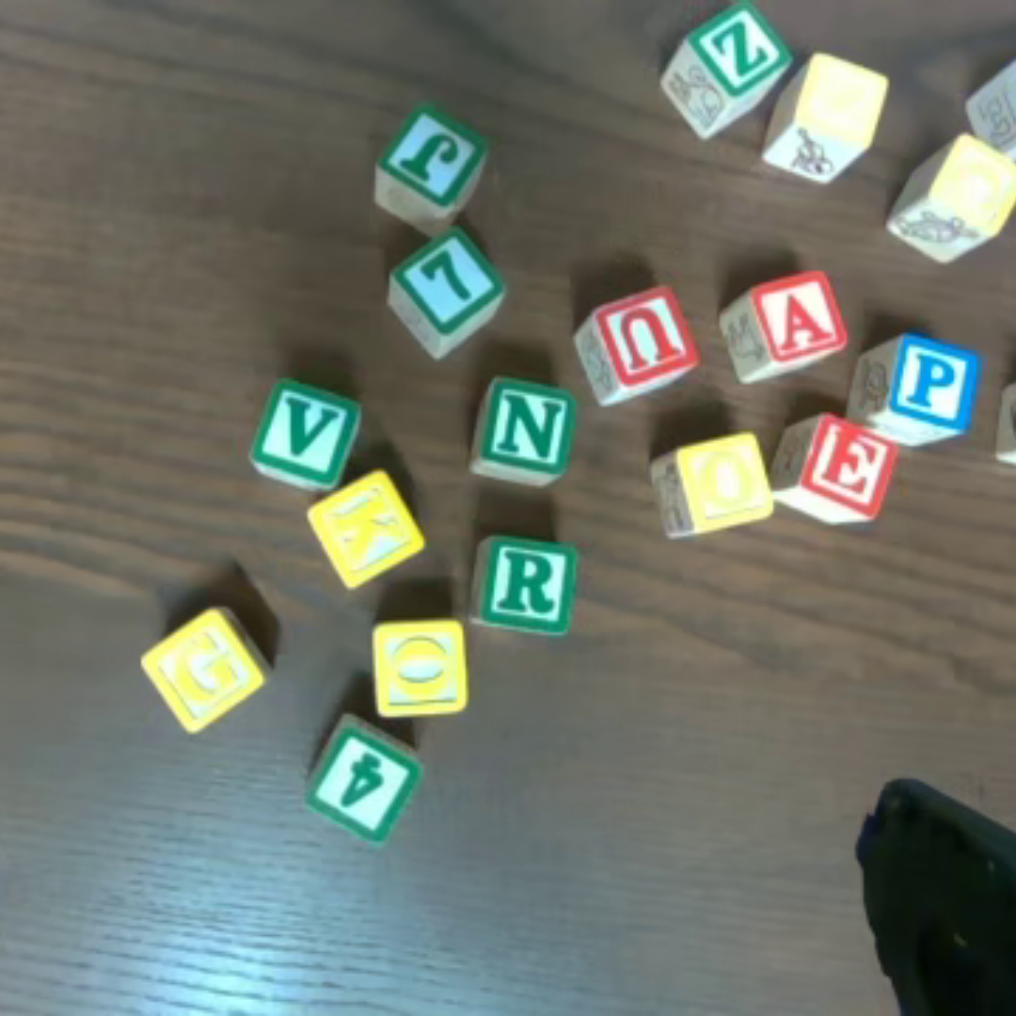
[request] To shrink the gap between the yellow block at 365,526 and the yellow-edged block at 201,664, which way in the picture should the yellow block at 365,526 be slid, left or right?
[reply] left
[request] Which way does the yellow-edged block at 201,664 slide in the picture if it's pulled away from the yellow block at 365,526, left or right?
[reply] left
